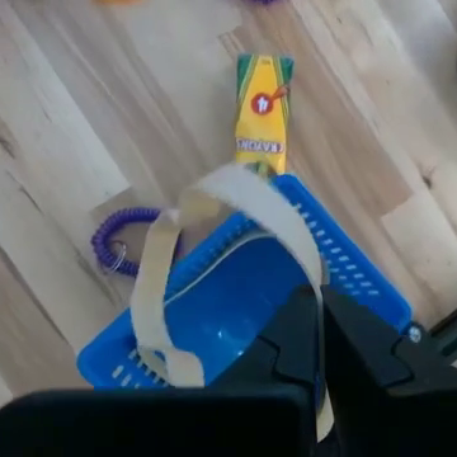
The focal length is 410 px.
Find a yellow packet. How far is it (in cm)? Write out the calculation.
Location: (264, 70)
Opposite edges: (238, 113), (289, 115)
Apparent size = sqrt((289 - 238)^2 + (115 - 113)^2) = 51 px
Physical size ≈ 3.3 cm
Distance = focal length * physical size / apparent size = 410 * 3.3 / 51 = 26.5 cm
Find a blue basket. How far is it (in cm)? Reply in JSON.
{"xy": [221, 312], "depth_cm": 27.4}
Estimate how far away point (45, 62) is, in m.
0.26
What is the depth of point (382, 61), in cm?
30.4
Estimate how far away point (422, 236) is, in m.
0.30
